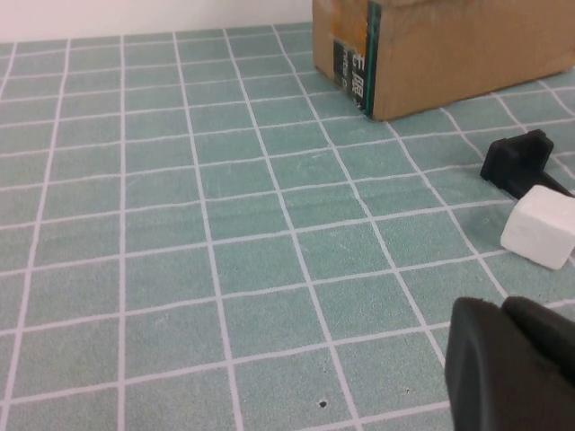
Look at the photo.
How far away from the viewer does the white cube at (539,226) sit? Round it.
29 centimetres.

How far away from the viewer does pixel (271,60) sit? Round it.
48 centimetres.

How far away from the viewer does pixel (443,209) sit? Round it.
33 centimetres.

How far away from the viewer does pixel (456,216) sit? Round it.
33 centimetres.

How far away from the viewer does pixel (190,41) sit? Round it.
51 centimetres.

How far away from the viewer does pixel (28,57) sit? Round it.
49 centimetres.

